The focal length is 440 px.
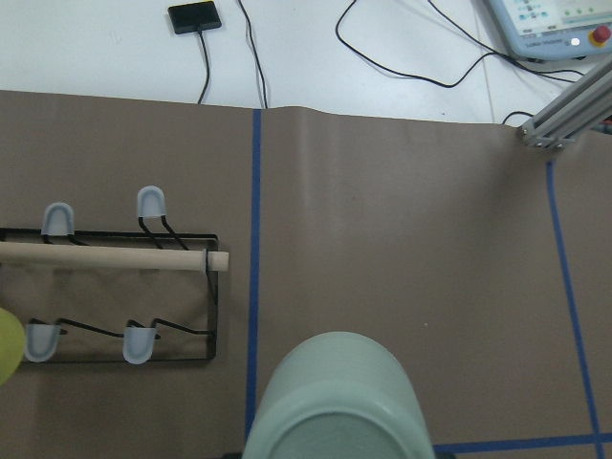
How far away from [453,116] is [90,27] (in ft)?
1.904

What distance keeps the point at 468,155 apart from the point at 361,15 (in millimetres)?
341

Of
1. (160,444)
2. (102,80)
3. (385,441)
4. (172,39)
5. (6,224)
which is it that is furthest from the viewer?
(172,39)

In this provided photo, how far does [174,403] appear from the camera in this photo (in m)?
0.440

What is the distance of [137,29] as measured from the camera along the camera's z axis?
0.673 metres

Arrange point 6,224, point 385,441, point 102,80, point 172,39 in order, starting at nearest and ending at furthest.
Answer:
point 385,441
point 6,224
point 102,80
point 172,39

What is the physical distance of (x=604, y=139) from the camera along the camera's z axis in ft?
2.098

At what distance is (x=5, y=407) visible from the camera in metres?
0.413

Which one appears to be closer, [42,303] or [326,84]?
[42,303]

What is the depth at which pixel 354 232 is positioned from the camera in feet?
1.734

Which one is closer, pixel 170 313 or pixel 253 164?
pixel 170 313

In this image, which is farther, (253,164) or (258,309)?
(253,164)

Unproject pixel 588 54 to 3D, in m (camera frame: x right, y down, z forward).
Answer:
(0.502, -0.314, 0.784)

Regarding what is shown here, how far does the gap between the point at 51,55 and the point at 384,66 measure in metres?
0.508

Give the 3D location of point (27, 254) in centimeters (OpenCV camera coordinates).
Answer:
(-18.2, 1.5, 29.0)

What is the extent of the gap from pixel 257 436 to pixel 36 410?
0.387 m

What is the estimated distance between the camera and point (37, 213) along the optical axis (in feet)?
1.548

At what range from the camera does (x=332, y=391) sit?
13.4cm

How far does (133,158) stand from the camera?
1.665ft

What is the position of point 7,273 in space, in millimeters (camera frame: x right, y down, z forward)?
(-302, 43, 447)

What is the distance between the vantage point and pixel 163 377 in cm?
44.5

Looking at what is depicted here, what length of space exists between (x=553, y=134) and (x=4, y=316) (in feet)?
2.098

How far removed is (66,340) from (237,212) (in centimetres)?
21.7
